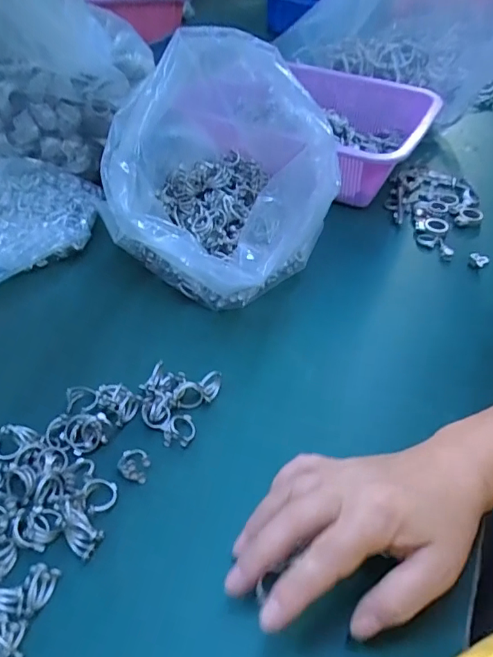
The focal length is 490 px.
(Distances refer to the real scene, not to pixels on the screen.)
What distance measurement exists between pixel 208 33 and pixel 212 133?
0.122 metres

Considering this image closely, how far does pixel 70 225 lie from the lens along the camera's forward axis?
494 mm

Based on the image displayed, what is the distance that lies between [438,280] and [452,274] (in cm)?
1.6

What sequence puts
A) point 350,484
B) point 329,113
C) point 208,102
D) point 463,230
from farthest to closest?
point 329,113, point 463,230, point 208,102, point 350,484

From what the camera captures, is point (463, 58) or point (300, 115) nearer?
point (300, 115)

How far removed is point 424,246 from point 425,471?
305mm

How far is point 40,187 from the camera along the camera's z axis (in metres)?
0.518

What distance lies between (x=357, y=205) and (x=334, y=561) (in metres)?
0.425

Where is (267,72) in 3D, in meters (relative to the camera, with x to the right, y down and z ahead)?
(0.018, -0.222, 0.421)

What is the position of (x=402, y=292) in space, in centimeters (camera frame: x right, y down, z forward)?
(16.3, -3.8, 50.6)

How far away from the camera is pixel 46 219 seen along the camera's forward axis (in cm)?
49.3

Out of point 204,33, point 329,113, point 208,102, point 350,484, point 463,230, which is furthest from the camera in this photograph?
point 329,113

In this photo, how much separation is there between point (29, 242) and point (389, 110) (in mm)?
479

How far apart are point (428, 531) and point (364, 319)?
272 mm

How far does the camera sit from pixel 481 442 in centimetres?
29.7

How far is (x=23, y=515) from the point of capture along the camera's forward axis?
300 mm

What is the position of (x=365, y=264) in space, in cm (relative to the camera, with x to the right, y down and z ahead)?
(12.7, -6.8, 52.1)

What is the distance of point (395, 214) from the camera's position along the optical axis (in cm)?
55.5

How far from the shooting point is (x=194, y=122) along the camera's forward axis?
0.518 m

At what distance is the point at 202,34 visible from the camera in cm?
40.6

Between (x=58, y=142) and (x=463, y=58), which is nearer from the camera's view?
(x=58, y=142)

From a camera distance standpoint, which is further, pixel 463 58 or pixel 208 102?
pixel 463 58

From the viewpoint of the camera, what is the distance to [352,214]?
1.872ft
